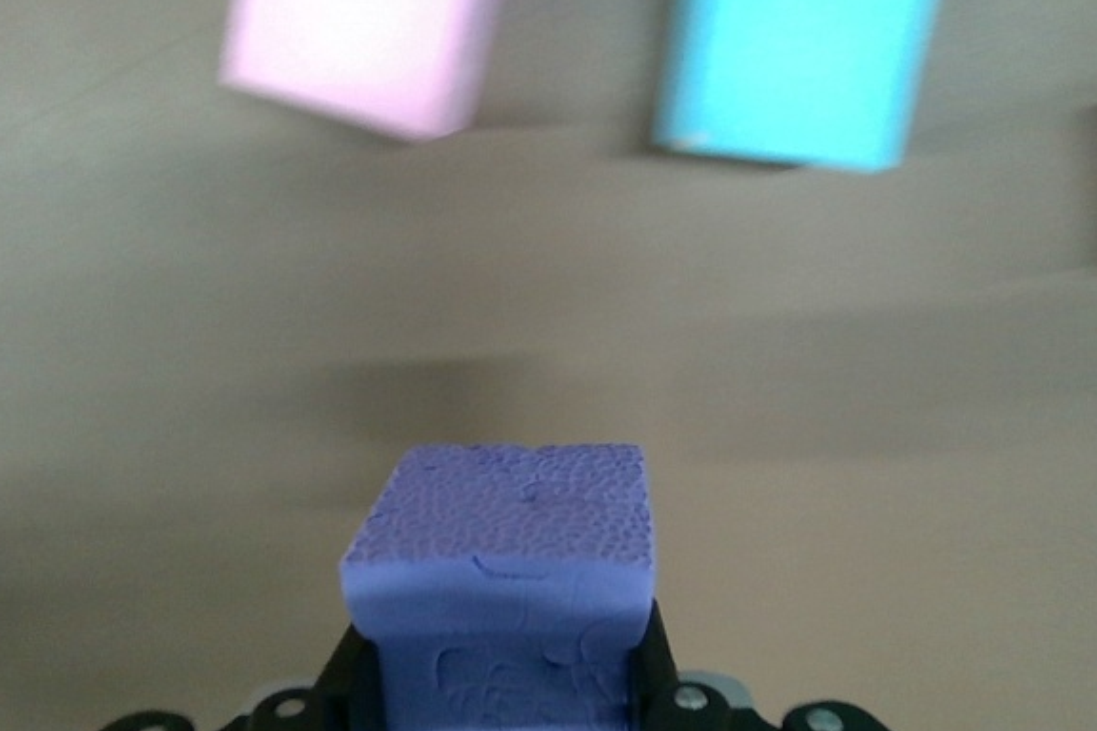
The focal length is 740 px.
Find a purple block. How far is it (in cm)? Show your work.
Location: (501, 562)
Edge pixels: (345, 596), (652, 596)
Span in pixels = 652 - 345 = 307 px
Real span ≈ 5.5 cm
Depth = focal length × real span / span in pixels = 740 × 5.5 / 307 = 13.3 cm
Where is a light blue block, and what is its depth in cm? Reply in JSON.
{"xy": [802, 29], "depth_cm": 20.3}
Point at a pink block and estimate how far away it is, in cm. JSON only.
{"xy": [366, 0], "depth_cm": 20.5}
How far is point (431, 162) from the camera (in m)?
0.276
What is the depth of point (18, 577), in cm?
34.4
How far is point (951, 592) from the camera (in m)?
0.326
